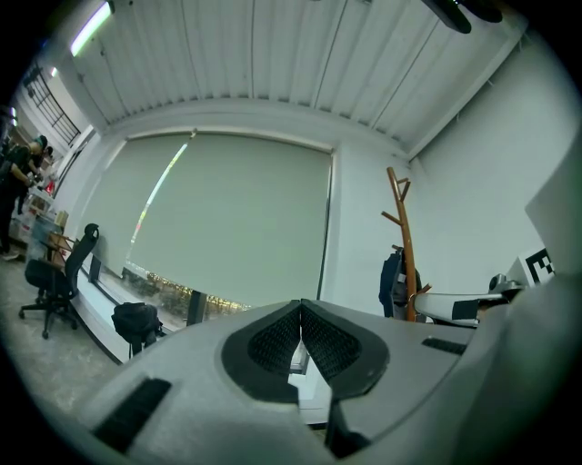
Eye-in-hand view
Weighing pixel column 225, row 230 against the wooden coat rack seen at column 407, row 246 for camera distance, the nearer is the wooden coat rack seen at column 407, row 246.
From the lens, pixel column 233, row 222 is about 100.1 cm away.
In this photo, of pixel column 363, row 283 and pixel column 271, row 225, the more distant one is pixel column 271, row 225.
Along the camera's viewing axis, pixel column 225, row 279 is 87.1 cm out.
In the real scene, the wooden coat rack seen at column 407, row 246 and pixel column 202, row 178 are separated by 153.7 cm, point to point.
